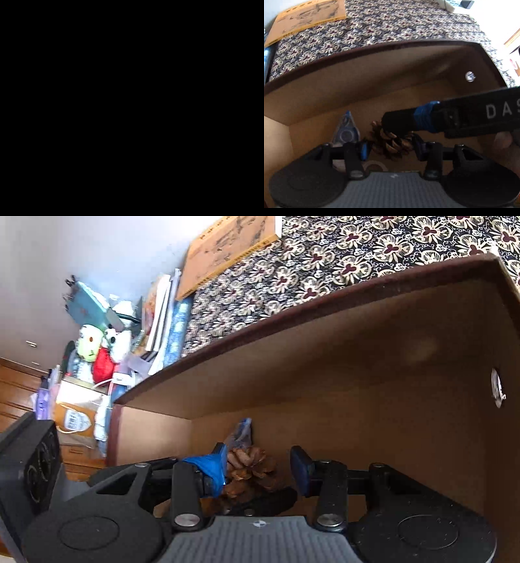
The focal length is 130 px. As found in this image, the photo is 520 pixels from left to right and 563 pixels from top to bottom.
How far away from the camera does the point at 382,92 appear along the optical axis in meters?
0.190

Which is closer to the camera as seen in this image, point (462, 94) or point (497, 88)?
point (497, 88)

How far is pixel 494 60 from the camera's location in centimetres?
31.9

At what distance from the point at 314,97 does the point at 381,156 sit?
0.375ft

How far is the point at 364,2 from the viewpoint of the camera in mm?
303

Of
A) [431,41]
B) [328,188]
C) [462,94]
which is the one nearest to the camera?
[328,188]

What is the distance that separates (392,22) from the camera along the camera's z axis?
0.278m

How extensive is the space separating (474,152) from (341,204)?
89 mm

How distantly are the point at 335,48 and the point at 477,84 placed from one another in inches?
10.68

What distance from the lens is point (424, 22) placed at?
0.308m

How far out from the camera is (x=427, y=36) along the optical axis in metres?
0.283

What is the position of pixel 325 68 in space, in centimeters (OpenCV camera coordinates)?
(-5.6, -3.0, 9.6)

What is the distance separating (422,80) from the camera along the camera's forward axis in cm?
21.0

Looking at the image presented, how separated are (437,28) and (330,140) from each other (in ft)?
1.212

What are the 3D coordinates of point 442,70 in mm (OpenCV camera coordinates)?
(85, -56, 201)

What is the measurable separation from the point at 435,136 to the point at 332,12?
373 millimetres

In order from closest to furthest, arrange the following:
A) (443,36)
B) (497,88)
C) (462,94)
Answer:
(497,88) → (462,94) → (443,36)

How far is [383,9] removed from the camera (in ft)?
0.986

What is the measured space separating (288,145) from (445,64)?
266 millimetres

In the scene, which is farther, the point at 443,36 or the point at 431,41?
the point at 443,36

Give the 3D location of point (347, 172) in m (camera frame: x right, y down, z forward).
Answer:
(-0.024, 0.037, 0.061)

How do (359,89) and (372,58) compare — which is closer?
(372,58)

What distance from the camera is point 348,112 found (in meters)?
0.175
